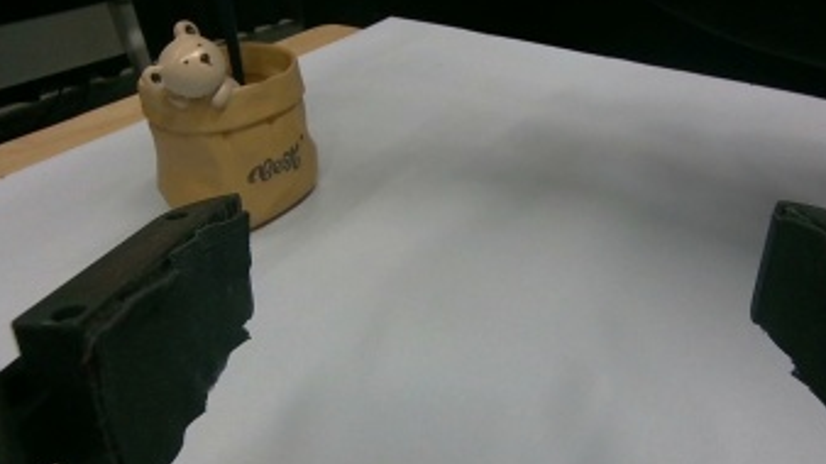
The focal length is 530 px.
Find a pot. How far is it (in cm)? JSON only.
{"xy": [235, 140], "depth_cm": 25.5}
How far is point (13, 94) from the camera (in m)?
1.794
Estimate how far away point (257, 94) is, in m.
0.255
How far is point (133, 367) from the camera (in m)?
0.062
